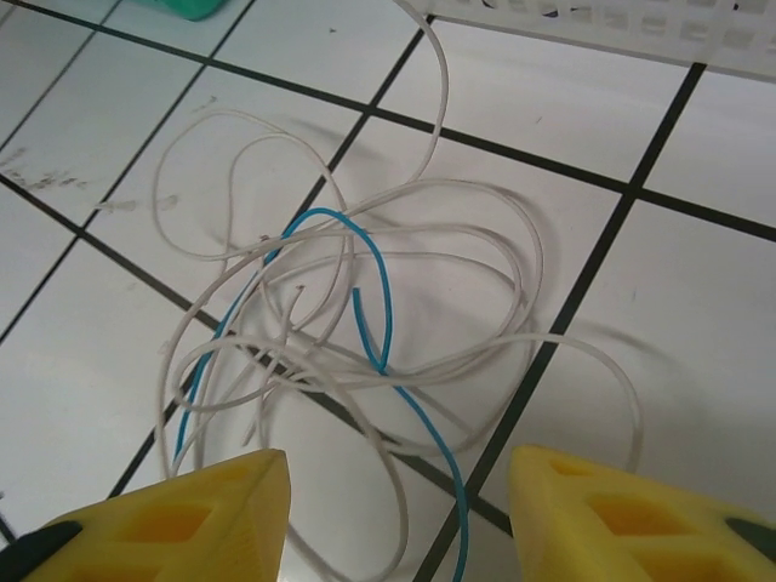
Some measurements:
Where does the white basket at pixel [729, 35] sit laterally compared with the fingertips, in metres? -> right 0.088 m
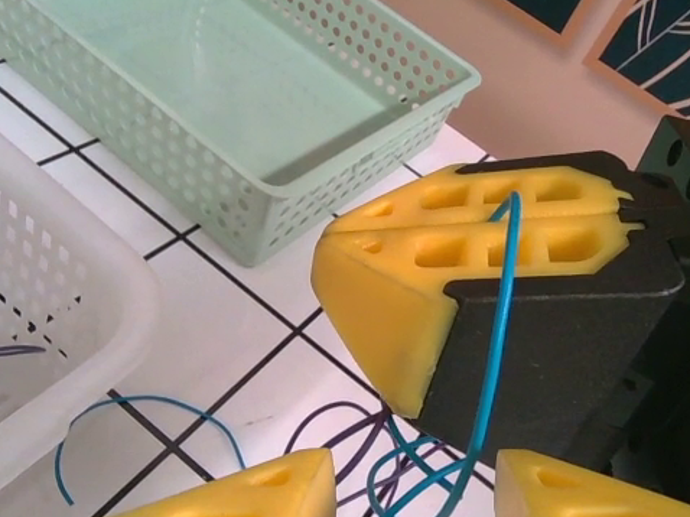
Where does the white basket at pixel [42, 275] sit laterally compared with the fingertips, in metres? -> left 0.165 m
